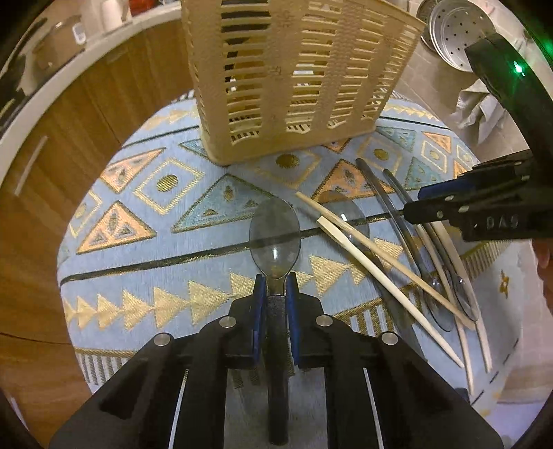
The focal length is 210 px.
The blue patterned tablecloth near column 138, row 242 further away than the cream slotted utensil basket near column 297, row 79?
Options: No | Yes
Yes

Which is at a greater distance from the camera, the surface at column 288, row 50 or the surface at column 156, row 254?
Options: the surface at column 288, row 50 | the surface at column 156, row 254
the surface at column 156, row 254

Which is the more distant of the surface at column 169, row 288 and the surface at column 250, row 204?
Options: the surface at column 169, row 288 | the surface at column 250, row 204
the surface at column 250, row 204

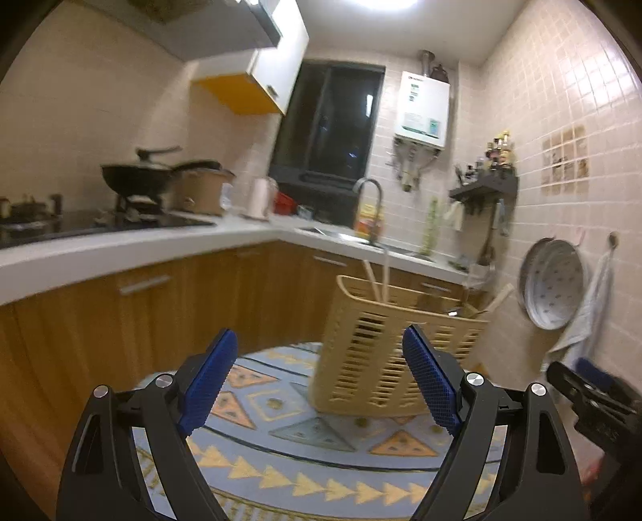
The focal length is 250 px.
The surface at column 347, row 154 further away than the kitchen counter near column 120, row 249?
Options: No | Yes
Yes

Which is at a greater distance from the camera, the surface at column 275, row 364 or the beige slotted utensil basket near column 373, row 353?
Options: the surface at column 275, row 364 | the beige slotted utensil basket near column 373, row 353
the surface at column 275, row 364

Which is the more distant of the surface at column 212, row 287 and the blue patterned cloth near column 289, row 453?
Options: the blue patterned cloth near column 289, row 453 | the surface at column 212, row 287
the surface at column 212, row 287

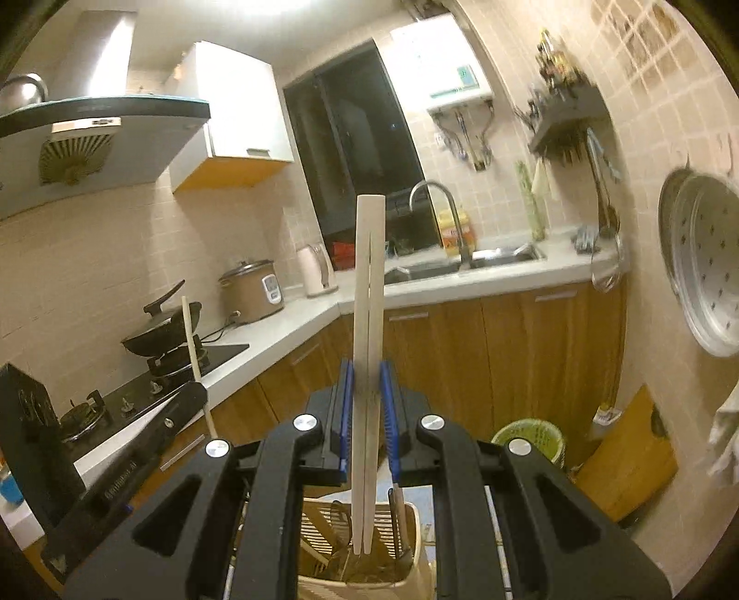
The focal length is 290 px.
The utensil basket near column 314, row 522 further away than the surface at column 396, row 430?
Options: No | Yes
Yes

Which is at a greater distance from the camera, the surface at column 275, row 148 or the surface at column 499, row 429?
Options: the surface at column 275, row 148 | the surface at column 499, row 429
the surface at column 275, row 148

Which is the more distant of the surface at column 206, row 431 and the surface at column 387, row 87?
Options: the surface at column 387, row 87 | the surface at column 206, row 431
the surface at column 387, row 87

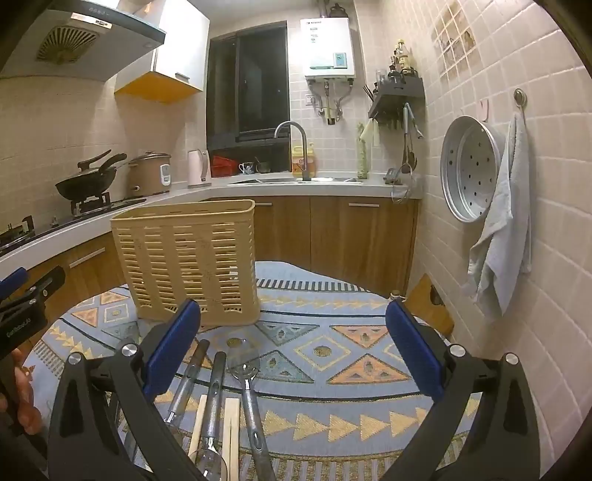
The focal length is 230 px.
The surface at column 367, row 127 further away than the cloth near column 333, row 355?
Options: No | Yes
Yes

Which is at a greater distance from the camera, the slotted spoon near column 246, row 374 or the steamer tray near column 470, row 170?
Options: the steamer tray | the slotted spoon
the steamer tray

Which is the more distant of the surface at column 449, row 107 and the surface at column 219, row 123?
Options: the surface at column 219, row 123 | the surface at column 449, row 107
the surface at column 219, row 123

